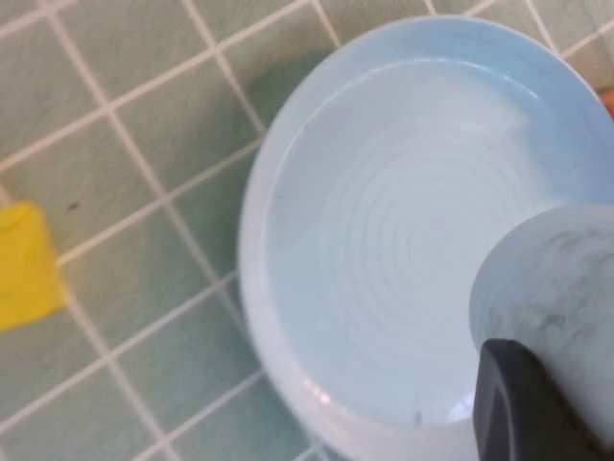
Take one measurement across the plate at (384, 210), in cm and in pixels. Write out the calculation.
Real size ≈ 18.8 cm
Opposite edges: (302, 423), (514, 31)
Apparent size = √((514 − 302)² + (423 − 31)²) = 446 px
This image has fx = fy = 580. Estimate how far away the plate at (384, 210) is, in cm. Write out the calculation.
Depth = focal length × real size / apparent size = 580 × 18.8 / 446 = 24.4 cm
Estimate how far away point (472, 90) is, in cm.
26.3
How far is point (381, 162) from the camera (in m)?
0.250
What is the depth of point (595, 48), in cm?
28.9
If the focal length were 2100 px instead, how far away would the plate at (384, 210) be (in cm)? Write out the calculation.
Depth = focal length × real size / apparent size = 2100 × 18.8 / 446 = 88.5 cm
